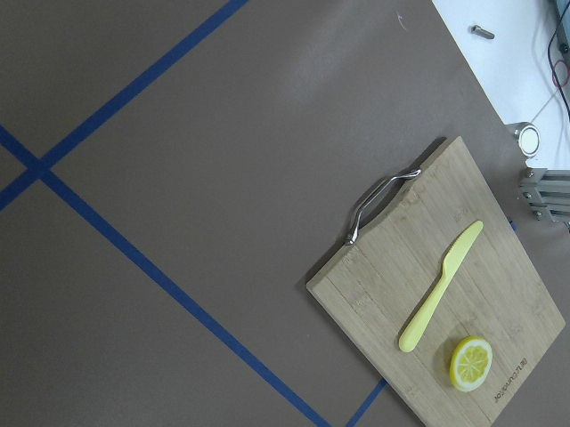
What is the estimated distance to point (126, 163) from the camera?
33.8 centimetres

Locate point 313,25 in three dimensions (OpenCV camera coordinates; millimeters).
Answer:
(26, -180, 390)

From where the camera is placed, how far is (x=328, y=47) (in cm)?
39.8

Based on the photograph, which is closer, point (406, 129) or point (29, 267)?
point (29, 267)

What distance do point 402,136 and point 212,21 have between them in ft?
0.73

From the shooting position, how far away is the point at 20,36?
0.986 feet

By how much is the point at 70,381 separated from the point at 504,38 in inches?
27.91

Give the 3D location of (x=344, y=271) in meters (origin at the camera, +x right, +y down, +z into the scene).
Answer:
(0.059, 0.056, 0.415)

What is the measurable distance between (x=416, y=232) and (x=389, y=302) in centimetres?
8.1

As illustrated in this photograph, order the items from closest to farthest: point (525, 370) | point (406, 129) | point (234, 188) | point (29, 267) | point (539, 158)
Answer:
1. point (29, 267)
2. point (234, 188)
3. point (406, 129)
4. point (525, 370)
5. point (539, 158)

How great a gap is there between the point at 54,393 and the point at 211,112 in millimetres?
266

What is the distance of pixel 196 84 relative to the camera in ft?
1.16

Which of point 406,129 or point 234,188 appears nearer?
point 234,188

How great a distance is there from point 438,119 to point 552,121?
36.0 centimetres

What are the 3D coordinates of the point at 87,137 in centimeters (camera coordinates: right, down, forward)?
(-15.5, -6.2, 32.5)

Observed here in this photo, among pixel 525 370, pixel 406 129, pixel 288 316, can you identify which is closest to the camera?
pixel 288 316

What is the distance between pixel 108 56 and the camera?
325mm

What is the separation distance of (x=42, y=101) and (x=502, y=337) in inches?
21.85

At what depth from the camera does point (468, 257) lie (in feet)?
1.57

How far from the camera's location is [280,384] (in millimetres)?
416

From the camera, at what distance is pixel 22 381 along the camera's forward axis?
0.33 meters

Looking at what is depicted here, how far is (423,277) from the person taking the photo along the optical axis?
0.46 m

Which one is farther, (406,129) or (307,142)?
(406,129)
